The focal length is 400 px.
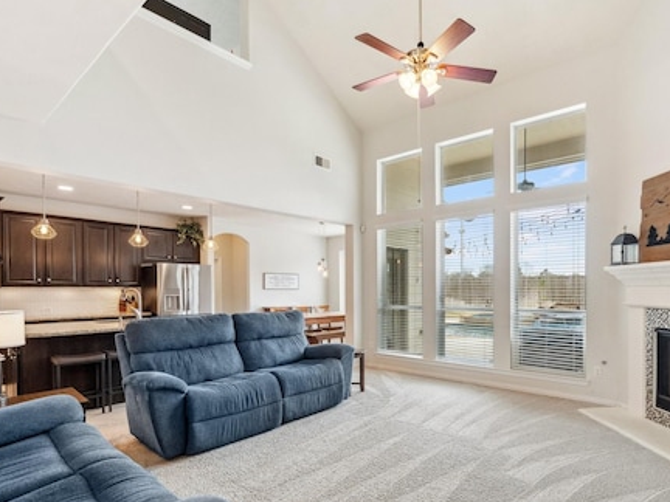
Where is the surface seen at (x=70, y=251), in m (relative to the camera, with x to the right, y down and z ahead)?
(-3.71, 0.08, 6.58)

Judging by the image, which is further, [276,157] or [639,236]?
[276,157]

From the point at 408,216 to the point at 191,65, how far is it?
3.28 meters

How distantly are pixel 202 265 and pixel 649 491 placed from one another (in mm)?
6831

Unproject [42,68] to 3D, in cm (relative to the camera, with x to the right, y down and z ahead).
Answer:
(-189, -117, 321)

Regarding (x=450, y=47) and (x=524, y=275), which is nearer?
(x=450, y=47)

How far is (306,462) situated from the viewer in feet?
9.30

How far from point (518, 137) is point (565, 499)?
429 cm

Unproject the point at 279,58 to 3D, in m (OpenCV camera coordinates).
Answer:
(-0.68, -2.63, 6.18)

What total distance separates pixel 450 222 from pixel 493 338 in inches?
69.0

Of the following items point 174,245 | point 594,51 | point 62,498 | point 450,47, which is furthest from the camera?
point 174,245

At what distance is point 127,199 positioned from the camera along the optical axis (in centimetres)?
599

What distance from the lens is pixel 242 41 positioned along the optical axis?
235 inches

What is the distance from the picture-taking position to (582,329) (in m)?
4.15

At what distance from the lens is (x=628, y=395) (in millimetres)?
3521

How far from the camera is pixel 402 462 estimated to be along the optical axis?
2.70m

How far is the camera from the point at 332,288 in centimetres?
1008

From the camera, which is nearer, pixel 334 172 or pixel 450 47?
pixel 450 47

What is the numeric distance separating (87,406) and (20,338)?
211cm

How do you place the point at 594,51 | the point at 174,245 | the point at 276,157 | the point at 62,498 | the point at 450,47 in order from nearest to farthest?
the point at 62,498, the point at 450,47, the point at 594,51, the point at 276,157, the point at 174,245

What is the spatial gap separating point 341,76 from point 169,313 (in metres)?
4.44

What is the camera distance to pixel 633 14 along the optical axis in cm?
398

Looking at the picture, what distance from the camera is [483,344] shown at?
5.08m
